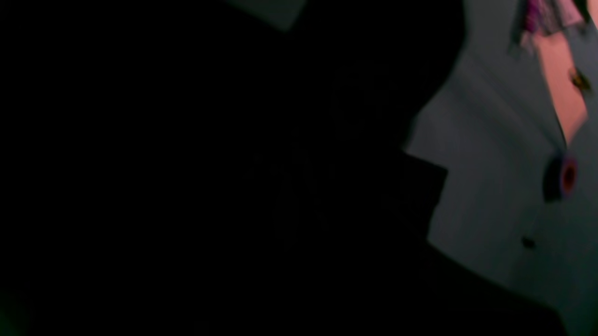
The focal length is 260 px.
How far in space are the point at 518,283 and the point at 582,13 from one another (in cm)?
33.3

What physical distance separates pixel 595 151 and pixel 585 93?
0.310ft

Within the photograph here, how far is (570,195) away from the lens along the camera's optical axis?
339 mm

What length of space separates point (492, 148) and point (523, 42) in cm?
11.3

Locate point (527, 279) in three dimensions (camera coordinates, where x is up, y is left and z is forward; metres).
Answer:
(-0.143, -0.292, 0.325)

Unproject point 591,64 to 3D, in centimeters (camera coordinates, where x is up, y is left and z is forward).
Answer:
(13.1, -36.9, 31.5)

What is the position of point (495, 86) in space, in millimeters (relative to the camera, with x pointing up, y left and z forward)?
(81, -193, 250)

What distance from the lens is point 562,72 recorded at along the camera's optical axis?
29.1 centimetres

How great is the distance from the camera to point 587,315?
1.423 ft

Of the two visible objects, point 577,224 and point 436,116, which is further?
point 577,224

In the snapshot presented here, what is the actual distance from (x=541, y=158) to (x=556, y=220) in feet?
0.339

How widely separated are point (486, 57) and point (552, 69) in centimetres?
11.6

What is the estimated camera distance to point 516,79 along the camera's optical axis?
26.2 centimetres

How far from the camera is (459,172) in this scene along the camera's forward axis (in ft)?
0.804

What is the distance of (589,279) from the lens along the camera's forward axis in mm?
410

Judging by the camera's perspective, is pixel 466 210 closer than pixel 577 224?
Yes

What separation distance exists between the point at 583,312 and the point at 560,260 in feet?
0.583

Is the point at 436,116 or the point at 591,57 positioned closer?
the point at 436,116

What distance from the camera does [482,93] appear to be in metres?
0.244

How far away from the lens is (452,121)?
232 mm

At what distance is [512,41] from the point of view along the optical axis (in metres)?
0.251
